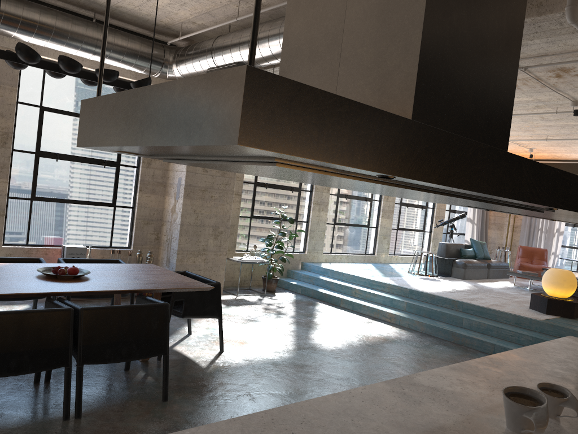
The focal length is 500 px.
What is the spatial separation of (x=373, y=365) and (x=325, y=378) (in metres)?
0.79

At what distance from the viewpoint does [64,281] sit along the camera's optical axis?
4.21 m

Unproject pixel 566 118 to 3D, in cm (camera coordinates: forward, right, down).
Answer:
(884, 490, -174)

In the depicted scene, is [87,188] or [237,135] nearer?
[237,135]

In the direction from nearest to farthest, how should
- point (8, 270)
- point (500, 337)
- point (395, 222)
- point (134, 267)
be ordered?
point (8, 270) → point (134, 267) → point (500, 337) → point (395, 222)

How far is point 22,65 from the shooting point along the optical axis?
4176 millimetres

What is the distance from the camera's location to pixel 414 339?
6.71m

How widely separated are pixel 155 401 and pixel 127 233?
14.1ft

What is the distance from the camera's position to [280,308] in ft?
25.2

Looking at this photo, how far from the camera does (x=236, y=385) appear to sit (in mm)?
4364

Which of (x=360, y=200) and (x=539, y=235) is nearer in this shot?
(x=360, y=200)

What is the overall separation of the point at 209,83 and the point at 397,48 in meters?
0.46

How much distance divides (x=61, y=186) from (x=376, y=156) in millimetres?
7103

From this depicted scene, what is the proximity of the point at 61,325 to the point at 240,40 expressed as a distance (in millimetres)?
3790

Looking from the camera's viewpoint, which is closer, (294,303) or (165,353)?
(165,353)

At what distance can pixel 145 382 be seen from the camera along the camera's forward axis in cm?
419

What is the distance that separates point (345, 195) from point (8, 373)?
8360 millimetres

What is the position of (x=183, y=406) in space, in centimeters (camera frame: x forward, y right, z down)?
(381, -81, 144)

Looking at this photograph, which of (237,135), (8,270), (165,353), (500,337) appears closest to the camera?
(237,135)

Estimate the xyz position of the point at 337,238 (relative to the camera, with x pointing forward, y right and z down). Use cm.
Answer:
(1083, 104, 47)

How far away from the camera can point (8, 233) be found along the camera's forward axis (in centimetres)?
662

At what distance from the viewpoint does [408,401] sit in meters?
1.88

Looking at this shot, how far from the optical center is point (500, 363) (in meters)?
2.54
